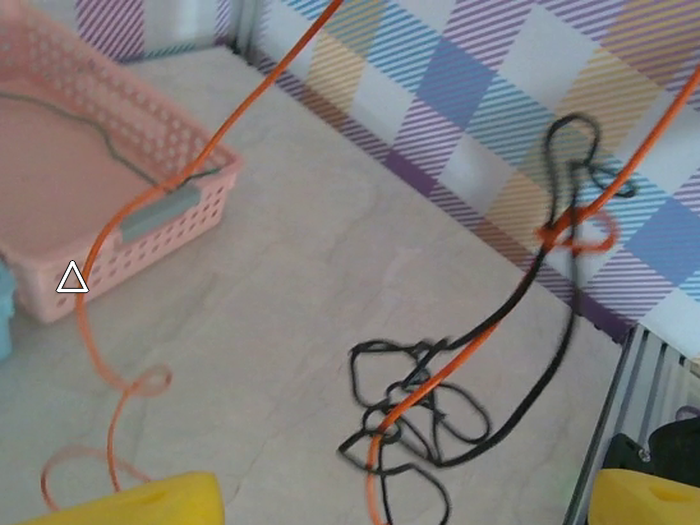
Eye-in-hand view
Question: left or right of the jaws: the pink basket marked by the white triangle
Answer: left

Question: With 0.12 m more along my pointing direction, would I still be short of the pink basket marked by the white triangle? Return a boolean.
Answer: True

